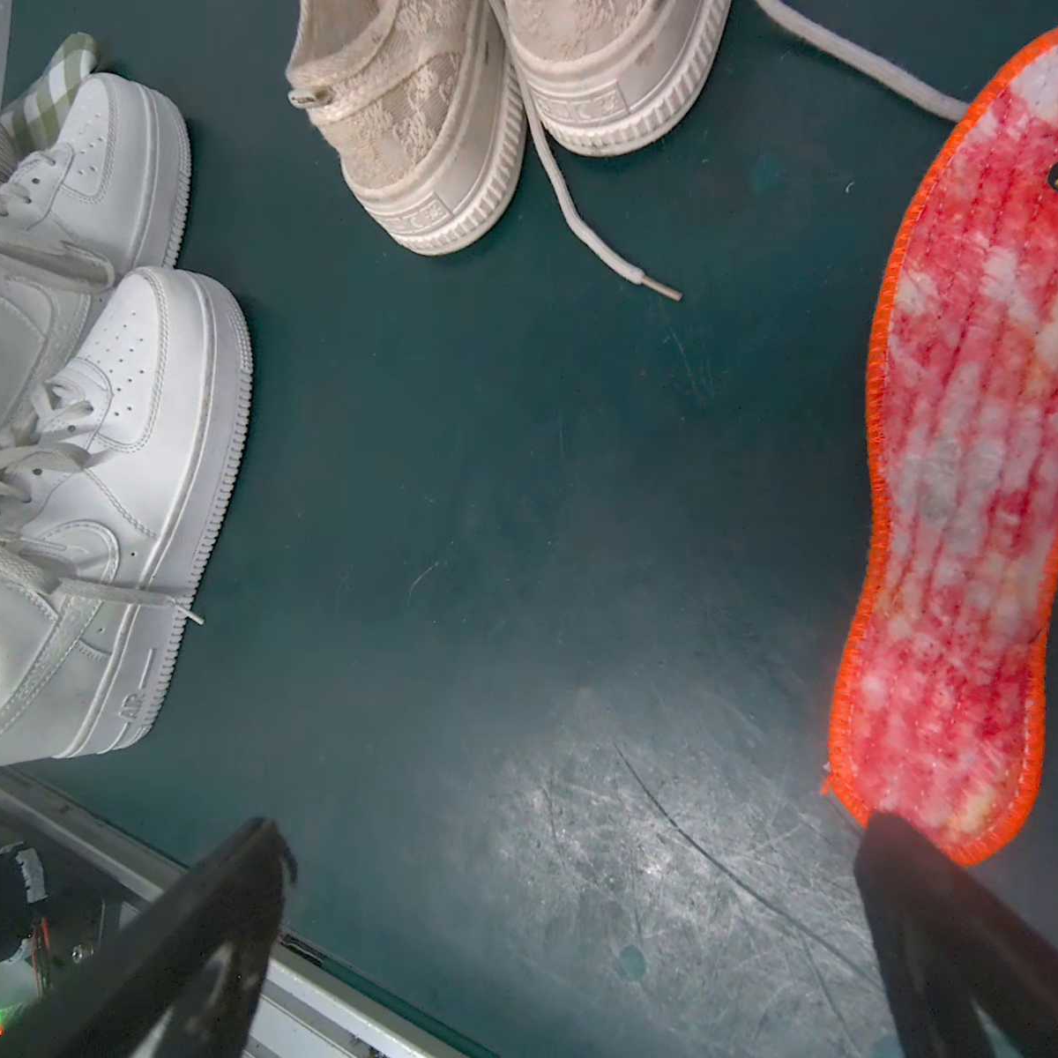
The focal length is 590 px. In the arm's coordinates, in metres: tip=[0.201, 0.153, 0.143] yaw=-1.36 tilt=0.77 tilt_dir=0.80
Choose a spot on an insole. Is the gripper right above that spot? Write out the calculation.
Insole: pixel (1047, 255)
Going straight down, the gripper lands at: (730, 729)
Offset right in the image ~ 0.101 m
Offset up in the image ~ 0.139 m
Image right, in the arm's axes = (cos(yaw), sin(yaw)) = (cos(-1.36), sin(-1.36)) = (0.209, -0.978)
Image up, in the arm's axes = (-sin(yaw), cos(yaw)) = (0.978, 0.209)
Move = offset right * image right + offset up * image up = 0.101 * (0.209, -0.978) + 0.139 * (0.978, 0.209) = (0.157, -0.070) m
Target = tip + move = (0.201, 0.153) + (0.157, -0.070) = (0.358, 0.083) m
Length of the move = sqrt(0.157**2 + (-0.070)**2) = 0.172 m
Lined up (within 0.02 m)? 0.172 >= 0.02, so no
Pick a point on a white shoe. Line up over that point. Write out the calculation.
White shoe: pixel (48, 548)
Going straight down, the gripper lands at: (730, 729)
Offset right in the image ~ -0.325 m
Offset up in the image ~ 0.068 m
Image right, in the arm's axes = (cos(yaw), sin(yaw)) = (cos(-1.36), sin(-1.36)) = (0.209, -0.978)
Image up, in the arm's axes = (-sin(yaw), cos(yaw)) = (0.978, 0.209)
Move = offset right * image right + offset up * image up = -0.325 * (0.209, -0.978) + 0.068 * (0.978, 0.209) = (-0.001, 0.332) m
Target = tip + move = (0.201, 0.153) + (-0.001, 0.332) = (0.200, 0.485) m
Length of the move = sqrt((-0.001)**2 + 0.332**2) = 0.332 m
Lined up to begin with (within 0.02 m)? 0.332 >= 0.02, so no
